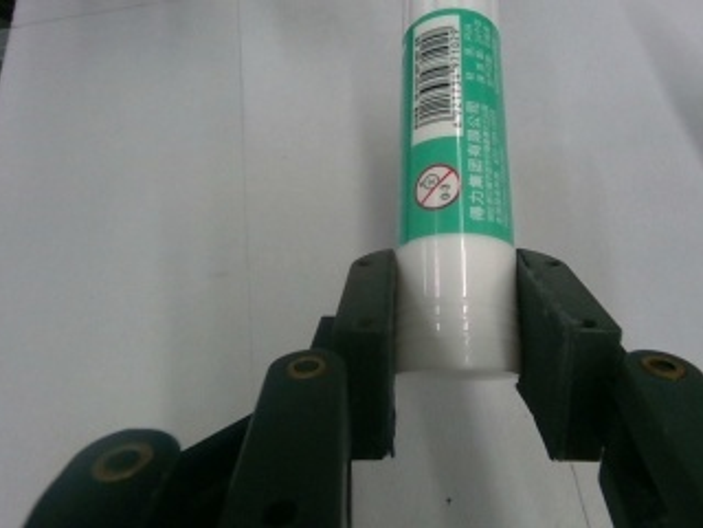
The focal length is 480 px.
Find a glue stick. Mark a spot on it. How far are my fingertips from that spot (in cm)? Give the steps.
Where the fingertips would meet: at (449, 291), depth ≈ 11.2 cm
Glue stick: at (455, 256), depth ≈ 7.9 cm
Ahead = object depth - fingertip depth = 7.9 - 11.2 = -3.3 cm
Right of the fingertips ≈ -0.2 cm
Down from the fingertips ≈ -0.8 cm
Distance = √(ahead² + right² + down²) = √((-3.3)² + (-0.2)² + (-0.8)²) = 3.4 cm
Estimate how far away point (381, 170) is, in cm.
18.1
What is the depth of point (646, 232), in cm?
16.4
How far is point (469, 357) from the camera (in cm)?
7.6
